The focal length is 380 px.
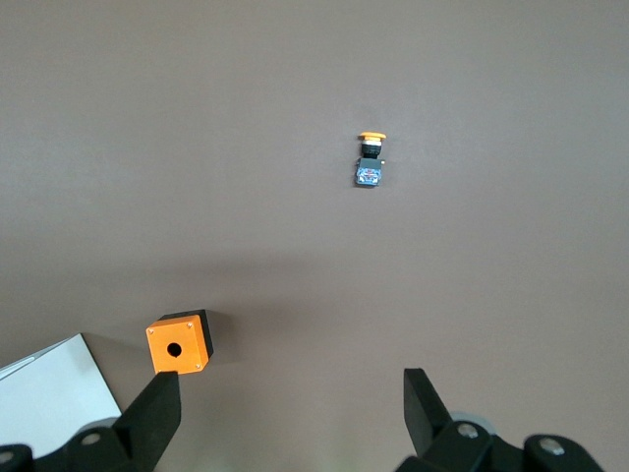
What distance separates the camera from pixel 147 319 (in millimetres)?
618

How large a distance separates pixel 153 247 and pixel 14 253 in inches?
9.00

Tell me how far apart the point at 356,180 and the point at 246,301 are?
26.0cm

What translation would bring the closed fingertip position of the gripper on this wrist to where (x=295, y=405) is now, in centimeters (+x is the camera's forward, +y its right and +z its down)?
(46.9, -2.5, 22.1)

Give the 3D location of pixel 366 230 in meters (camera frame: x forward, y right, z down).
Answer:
(0.598, 0.077, -0.011)

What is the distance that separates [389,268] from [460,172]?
0.185m

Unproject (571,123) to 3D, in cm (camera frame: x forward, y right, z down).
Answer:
(57.5, 38.9, -17.4)

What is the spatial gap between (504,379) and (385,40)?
57.1 cm

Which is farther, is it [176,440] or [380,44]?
[176,440]

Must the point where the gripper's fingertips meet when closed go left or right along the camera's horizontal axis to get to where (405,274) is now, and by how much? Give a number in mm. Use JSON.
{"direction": "right", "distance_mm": 152}

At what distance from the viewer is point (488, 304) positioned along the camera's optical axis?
2.002 feet

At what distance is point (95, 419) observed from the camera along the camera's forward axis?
22.54 inches

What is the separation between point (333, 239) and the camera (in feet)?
1.969

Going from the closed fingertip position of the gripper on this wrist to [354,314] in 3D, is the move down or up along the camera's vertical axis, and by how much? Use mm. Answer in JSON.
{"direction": "down", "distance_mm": 64}

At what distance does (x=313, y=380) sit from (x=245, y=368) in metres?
0.114

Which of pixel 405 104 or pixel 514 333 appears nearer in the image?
pixel 405 104

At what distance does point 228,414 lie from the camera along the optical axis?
2.087 ft

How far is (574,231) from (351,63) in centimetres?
43.6

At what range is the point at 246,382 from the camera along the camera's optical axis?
62.9cm

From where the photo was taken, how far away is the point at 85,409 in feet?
1.839

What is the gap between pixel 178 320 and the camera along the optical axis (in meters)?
0.573

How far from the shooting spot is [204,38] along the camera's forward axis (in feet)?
1.863

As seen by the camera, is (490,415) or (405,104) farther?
(490,415)

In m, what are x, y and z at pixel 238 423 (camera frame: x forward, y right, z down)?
(0.638, -0.132, 0.313)

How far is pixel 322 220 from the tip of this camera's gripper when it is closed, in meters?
0.442
